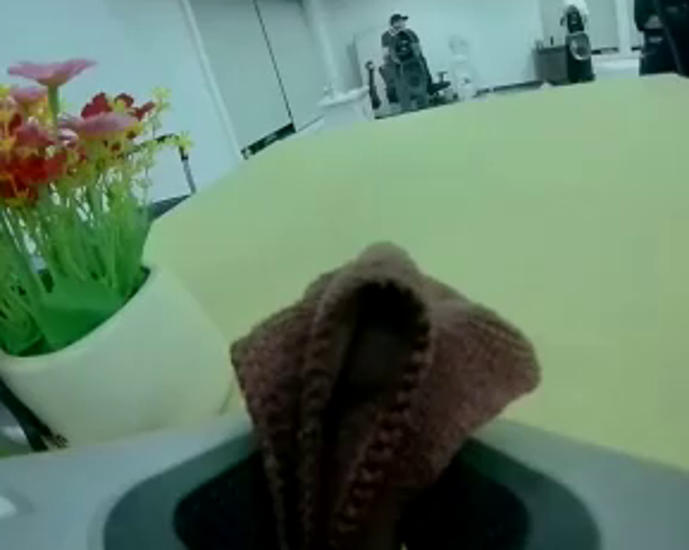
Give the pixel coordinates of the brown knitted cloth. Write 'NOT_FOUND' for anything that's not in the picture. (356,391)
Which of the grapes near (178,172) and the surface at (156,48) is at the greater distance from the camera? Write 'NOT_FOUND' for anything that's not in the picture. NOT_FOUND
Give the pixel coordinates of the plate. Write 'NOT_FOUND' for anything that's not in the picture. NOT_FOUND
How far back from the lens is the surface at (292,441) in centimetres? 9 centimetres
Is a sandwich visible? No
